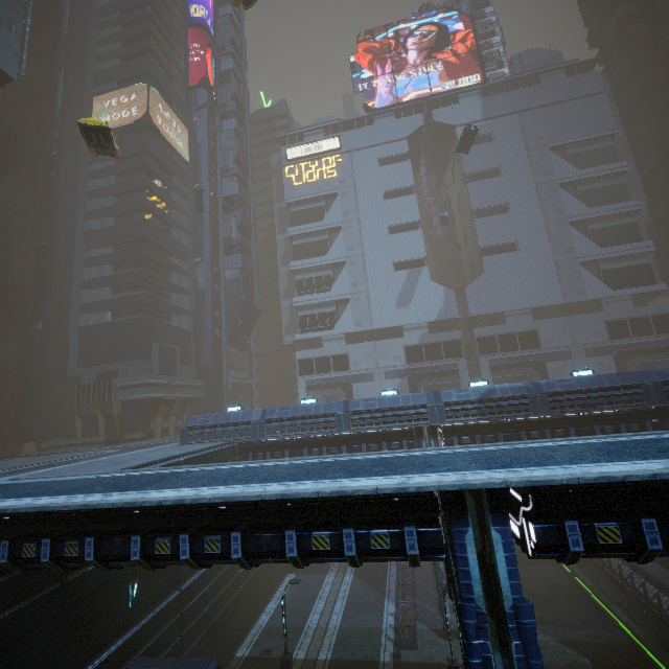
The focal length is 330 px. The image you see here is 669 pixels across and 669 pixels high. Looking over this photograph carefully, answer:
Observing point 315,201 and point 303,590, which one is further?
point 315,201

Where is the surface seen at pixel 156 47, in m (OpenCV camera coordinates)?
(-24.59, -39.59, 46.16)

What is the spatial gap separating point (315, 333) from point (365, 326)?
7.67 metres

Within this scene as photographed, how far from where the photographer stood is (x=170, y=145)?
4644 cm

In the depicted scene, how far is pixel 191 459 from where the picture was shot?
18.2 meters

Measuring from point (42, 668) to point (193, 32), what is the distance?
3065 inches

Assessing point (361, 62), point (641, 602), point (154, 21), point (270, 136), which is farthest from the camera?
point (270, 136)

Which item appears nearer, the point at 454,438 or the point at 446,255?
the point at 454,438

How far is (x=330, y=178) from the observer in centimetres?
5500

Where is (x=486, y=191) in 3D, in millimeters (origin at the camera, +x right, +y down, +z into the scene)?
(22479, -21088, 49438)

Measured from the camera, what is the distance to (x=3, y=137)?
37594mm

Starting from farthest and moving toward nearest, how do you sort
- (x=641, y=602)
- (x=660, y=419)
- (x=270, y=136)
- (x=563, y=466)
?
(x=270, y=136) > (x=641, y=602) > (x=660, y=419) > (x=563, y=466)

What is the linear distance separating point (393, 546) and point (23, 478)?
1594 centimetres

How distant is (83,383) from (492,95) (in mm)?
68968

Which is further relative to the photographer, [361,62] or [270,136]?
[270,136]

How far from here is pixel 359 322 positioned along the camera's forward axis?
49656 mm

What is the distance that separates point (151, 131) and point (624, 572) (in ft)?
213

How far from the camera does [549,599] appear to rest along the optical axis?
23.8 meters

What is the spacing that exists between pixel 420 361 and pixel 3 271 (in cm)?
4894

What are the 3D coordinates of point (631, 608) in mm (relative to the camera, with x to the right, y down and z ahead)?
(19004, 17534, 21375)

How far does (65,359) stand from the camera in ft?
121

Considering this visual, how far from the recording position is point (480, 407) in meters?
20.9

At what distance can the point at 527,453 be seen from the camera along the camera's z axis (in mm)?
8984
